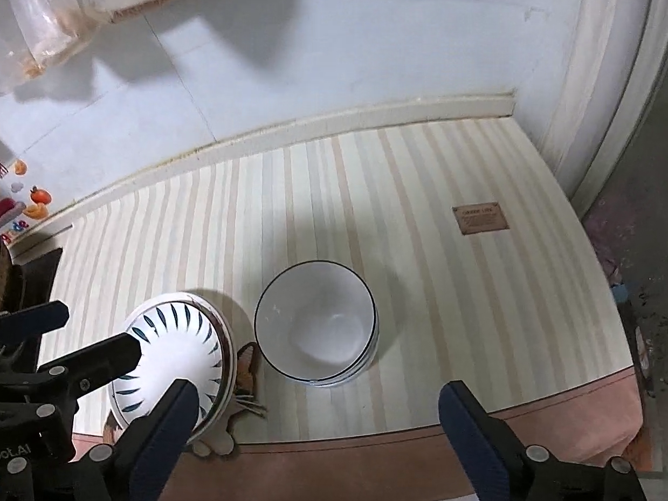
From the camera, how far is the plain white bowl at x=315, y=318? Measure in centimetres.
37.4 centimetres
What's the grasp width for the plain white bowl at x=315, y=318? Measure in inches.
4.5 inches
